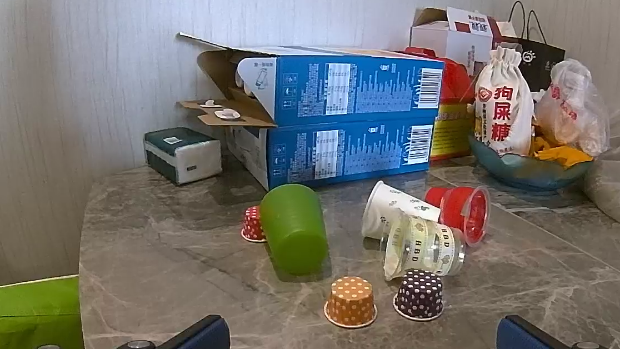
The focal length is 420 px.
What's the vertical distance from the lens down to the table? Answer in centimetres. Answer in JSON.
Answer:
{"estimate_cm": 24.8}
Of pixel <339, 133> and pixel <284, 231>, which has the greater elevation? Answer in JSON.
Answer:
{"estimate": "pixel <339, 133>"}
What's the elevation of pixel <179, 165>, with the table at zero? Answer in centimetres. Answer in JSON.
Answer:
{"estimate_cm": 3.5}
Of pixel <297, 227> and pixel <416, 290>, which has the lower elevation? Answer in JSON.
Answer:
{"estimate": "pixel <416, 290>"}
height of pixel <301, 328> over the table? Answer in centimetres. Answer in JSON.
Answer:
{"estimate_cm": 0.0}
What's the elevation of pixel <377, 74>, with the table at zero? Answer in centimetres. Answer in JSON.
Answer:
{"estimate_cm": 17.4}
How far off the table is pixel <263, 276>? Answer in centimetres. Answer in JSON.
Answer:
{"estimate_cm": 0.0}
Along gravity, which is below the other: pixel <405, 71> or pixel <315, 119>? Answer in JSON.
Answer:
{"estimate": "pixel <315, 119>"}
